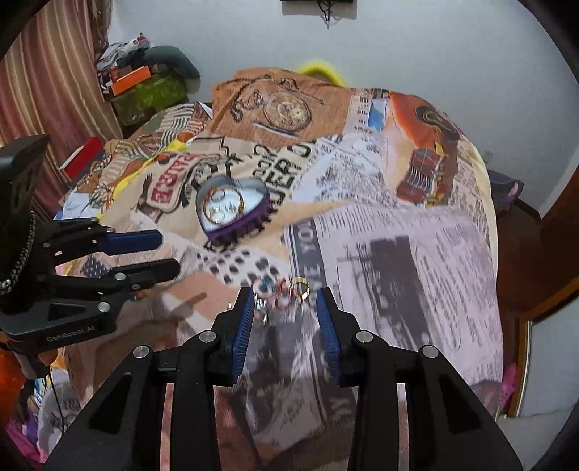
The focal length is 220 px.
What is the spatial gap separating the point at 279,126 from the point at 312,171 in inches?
9.71

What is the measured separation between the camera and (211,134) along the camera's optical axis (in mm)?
506

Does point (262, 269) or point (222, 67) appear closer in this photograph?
point (262, 269)

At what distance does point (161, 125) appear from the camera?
0.880 m

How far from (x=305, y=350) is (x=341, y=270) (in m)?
0.086

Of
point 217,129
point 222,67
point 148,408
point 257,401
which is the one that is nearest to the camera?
point 148,408

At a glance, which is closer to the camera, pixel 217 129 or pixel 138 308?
pixel 138 308

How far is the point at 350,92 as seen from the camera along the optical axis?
23.65 inches

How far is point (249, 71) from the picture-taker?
545mm

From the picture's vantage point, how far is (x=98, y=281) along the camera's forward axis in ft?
0.328

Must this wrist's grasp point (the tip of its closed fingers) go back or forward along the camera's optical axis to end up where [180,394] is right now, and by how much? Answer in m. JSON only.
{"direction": "back", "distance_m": 0.082}

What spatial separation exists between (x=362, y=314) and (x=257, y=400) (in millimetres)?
117

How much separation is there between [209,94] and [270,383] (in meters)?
1.838

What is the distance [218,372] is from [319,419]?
0.359 feet

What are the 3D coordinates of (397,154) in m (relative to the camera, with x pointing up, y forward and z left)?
(0.164, 0.370, -0.222)

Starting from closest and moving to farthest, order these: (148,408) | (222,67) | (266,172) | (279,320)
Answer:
1. (148,408)
2. (279,320)
3. (266,172)
4. (222,67)

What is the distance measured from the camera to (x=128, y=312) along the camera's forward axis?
18.5 centimetres

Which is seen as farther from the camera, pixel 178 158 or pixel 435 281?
pixel 178 158

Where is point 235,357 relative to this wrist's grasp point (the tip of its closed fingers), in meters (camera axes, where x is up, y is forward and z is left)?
(-0.004, -0.060, 0.017)

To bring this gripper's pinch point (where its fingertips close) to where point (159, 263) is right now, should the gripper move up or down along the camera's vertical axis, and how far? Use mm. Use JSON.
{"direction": "up", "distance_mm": 20}

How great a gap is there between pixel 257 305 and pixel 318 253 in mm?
79

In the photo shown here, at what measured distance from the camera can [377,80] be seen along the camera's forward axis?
3.148ft

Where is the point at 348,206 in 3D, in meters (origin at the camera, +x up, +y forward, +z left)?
(0.039, 0.254, -0.078)

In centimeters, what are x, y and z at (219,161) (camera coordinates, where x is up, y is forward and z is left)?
(15.0, 39.9, 12.0)

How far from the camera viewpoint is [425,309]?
0.189 metres

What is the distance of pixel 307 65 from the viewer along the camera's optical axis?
103.3 cm

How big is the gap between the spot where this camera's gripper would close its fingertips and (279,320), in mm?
59
